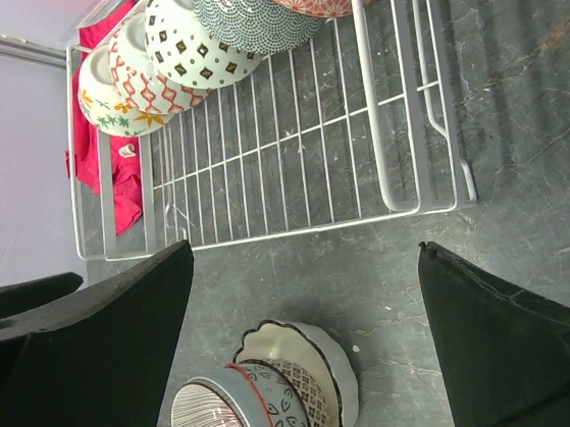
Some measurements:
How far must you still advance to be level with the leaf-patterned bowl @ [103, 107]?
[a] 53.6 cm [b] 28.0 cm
b
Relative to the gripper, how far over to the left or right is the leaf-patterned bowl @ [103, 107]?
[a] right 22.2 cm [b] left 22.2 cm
b
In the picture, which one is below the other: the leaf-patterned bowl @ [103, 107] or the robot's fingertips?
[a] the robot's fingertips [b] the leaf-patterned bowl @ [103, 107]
a
